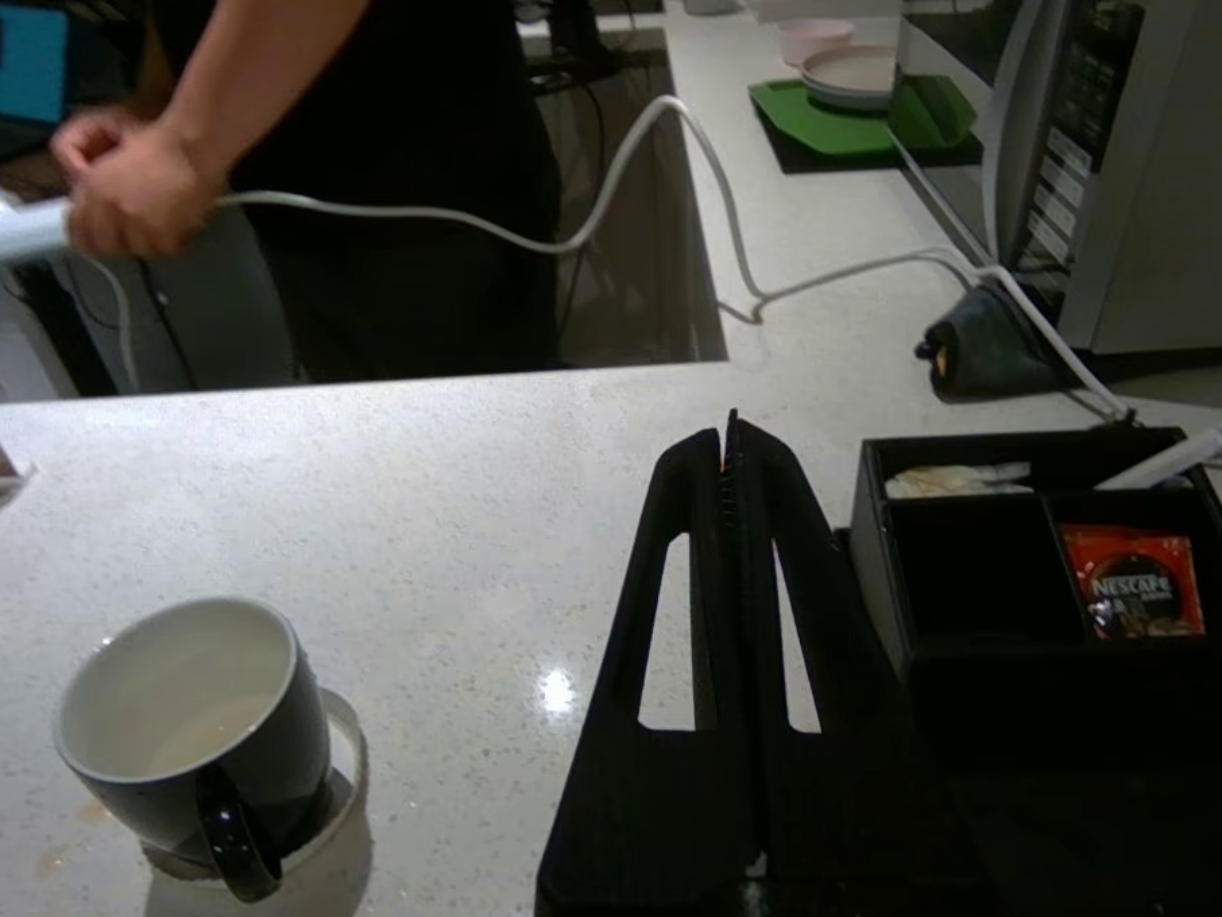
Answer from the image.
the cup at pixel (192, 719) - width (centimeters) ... 10.9
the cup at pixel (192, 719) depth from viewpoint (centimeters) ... 38.1
